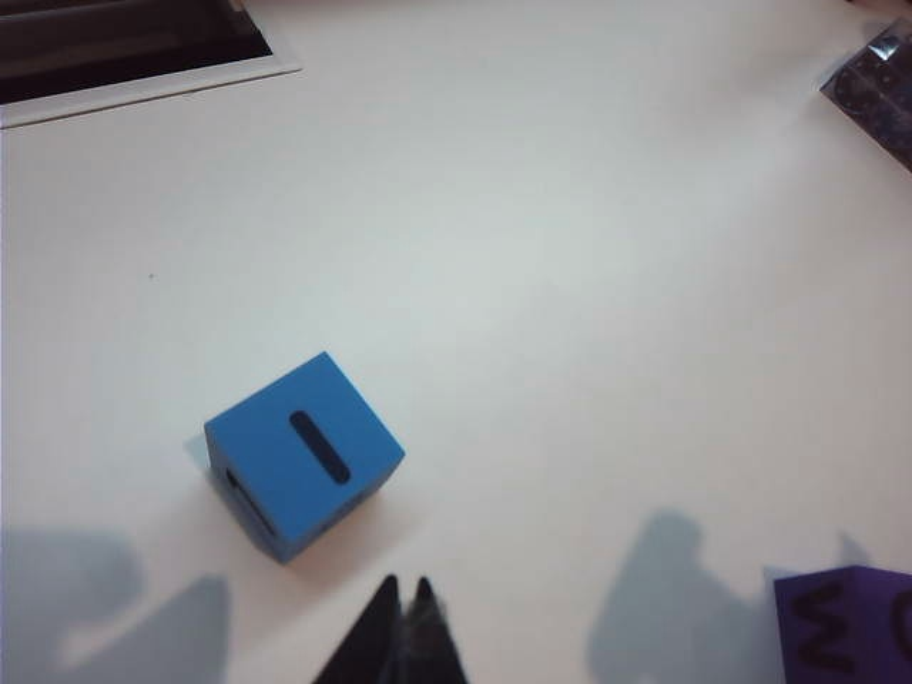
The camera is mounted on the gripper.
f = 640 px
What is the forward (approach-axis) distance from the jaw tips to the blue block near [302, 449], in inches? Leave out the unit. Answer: 4.6
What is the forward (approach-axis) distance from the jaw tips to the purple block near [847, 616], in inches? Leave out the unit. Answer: 4.7
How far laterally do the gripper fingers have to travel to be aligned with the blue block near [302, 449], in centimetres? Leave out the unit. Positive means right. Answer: -5.0
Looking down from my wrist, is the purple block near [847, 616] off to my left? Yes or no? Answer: no
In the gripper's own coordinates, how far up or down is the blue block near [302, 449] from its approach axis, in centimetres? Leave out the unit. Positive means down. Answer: 6.4
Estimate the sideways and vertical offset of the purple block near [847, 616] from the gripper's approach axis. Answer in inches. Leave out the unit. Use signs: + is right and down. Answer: (6.5, 6.0)
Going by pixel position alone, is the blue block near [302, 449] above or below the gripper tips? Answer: above
